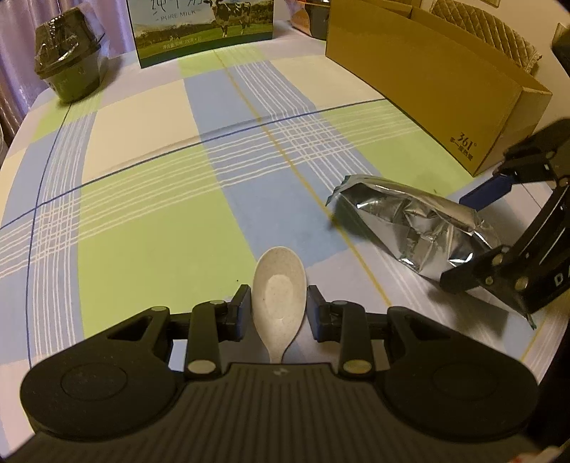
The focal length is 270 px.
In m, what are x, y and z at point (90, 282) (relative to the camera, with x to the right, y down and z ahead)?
(-0.155, 0.046, 0.169)

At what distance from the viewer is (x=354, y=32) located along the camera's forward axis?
313 millimetres

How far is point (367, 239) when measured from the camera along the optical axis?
19.9cm

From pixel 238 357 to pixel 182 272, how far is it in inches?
2.98

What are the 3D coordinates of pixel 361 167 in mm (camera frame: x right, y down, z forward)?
(76, -57, 244)

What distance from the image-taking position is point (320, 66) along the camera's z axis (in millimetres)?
377

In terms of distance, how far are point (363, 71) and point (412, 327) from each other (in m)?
0.39

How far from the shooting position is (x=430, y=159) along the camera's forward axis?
0.26 m

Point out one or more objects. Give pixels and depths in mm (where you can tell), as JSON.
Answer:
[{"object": "dark film-wrapped bowl", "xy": [70, 67]}, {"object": "crinkled silver foil pouch", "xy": [413, 228]}, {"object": "pale speckled plastic spoon", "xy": [280, 295], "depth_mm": 151}, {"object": "desk", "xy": [153, 228], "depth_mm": 200}, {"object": "long open brown cardboard box", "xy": [438, 78], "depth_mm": 229}, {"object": "printed pure-milk carton", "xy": [202, 32], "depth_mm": 379}]

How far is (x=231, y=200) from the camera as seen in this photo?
217mm

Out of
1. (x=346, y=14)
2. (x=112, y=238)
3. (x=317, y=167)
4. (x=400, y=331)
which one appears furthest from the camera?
(x=346, y=14)

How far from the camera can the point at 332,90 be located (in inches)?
12.95

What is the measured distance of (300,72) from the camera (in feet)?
1.18

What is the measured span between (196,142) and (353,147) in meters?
0.17

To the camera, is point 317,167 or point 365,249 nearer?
point 365,249

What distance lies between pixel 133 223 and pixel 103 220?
3.5 centimetres

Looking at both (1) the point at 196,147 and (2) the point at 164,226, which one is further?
(1) the point at 196,147

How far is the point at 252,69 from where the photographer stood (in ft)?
1.18
